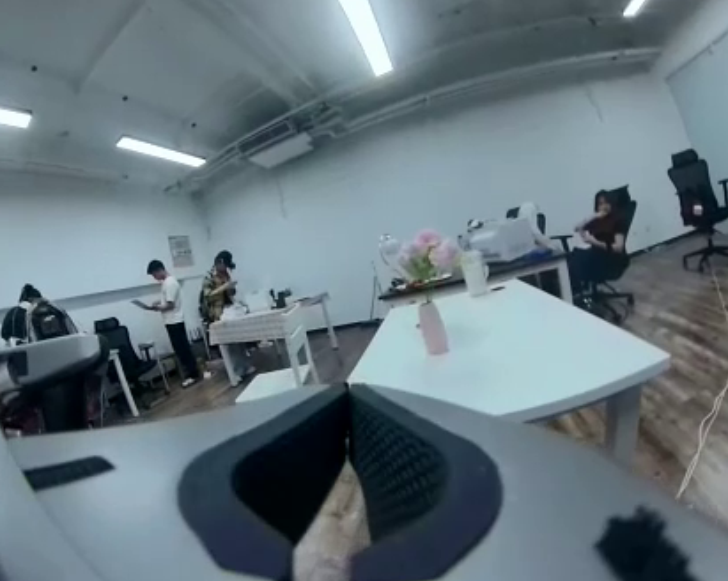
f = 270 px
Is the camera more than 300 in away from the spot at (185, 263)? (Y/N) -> N
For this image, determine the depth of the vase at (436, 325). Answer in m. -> Estimated at 0.626 m.
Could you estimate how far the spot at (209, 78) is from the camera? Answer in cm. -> It's roughly 219.8 cm from the lens.
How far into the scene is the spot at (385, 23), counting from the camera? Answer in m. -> I'd estimate 2.264 m.
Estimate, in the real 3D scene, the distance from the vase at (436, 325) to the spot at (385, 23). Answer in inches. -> My estimate is 142.9 in.
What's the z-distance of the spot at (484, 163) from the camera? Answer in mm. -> 3263 mm or so.
